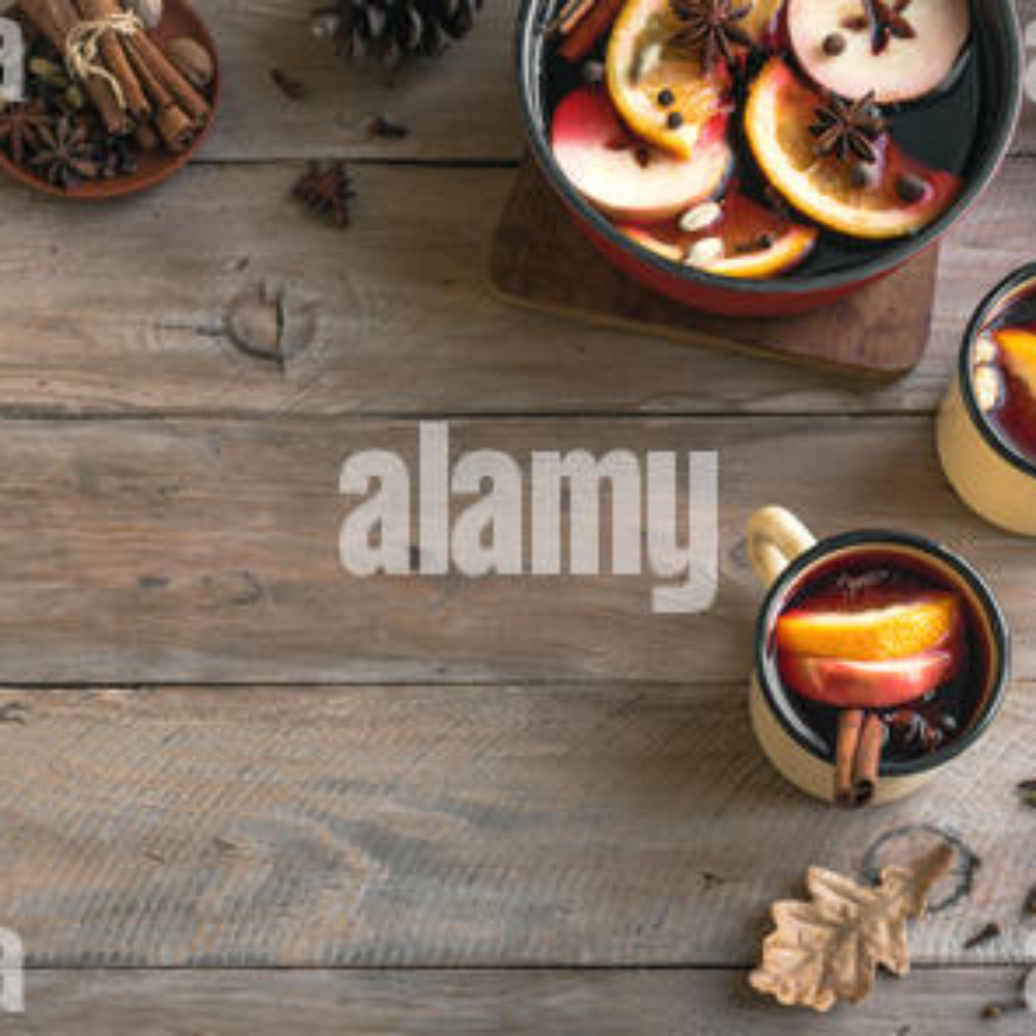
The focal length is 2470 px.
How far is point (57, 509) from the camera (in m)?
0.850
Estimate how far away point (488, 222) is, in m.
0.863
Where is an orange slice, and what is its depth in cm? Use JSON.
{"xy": [733, 239], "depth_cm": 81.6}
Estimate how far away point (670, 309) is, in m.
0.844
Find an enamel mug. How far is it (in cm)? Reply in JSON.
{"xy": [1027, 477], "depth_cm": 80.2}
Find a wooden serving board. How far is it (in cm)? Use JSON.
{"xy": [624, 302], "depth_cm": 84.4}
